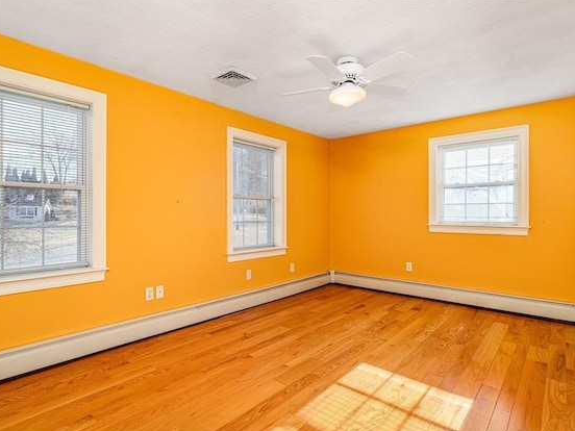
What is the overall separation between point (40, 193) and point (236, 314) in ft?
7.76

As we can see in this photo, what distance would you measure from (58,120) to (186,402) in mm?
2419

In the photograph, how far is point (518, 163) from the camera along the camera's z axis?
3998mm

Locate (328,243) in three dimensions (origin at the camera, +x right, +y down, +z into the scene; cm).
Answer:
(71, 48, 562)

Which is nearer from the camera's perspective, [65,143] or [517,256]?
[65,143]

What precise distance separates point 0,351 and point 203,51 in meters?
2.70

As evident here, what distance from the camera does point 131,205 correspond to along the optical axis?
2990mm

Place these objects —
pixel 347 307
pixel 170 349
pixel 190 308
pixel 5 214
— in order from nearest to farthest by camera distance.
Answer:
1. pixel 5 214
2. pixel 170 349
3. pixel 190 308
4. pixel 347 307

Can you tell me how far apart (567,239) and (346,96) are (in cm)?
313

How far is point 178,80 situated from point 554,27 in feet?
9.90

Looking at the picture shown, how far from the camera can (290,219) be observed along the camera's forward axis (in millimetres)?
4875

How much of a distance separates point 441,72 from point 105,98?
3.03 meters

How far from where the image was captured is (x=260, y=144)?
440 centimetres

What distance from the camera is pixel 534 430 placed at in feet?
6.18

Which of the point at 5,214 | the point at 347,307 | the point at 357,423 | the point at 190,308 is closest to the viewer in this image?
the point at 357,423

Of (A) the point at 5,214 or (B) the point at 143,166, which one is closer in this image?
(A) the point at 5,214

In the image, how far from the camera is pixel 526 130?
3.92m

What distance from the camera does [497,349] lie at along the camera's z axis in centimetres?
298

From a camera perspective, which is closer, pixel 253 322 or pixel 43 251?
pixel 43 251

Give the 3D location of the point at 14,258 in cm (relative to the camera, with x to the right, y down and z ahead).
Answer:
(-210, 33, 240)

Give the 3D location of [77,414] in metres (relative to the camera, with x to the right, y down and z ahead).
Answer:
(-1.28, 1.22, 1.91)

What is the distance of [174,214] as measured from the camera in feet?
11.0

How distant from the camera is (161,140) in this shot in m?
3.23
